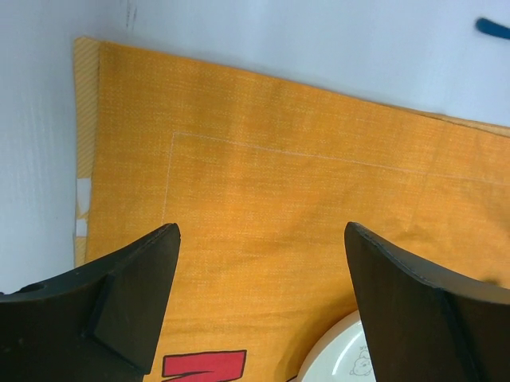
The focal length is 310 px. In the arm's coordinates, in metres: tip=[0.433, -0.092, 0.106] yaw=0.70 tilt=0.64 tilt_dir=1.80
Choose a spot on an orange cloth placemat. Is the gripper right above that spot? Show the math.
Orange cloth placemat: pixel (260, 163)
Where the gripper would land: (224, 184)
Offset right in the image ~ 0.028 m
Offset up in the image ~ 0.013 m
Image right, in the arm's axes = (cos(yaw), sin(yaw)) = (cos(0.70), sin(0.70)) = (0.765, 0.644)
Image up, in the arm's axes = (-sin(yaw), cos(yaw)) = (-0.644, 0.765)
Move = offset right * image right + offset up * image up = 0.028 * (0.765, 0.644) + 0.013 * (-0.644, 0.765) = (0.013, 0.028) m
Target = tip + move = (0.433, -0.092) + (0.013, 0.028) = (0.446, -0.064) m
Distance to move = sqrt(0.013**2 + 0.028**2) = 0.031 m
Lined up (within 0.02 m)? 0.031 >= 0.02, so no
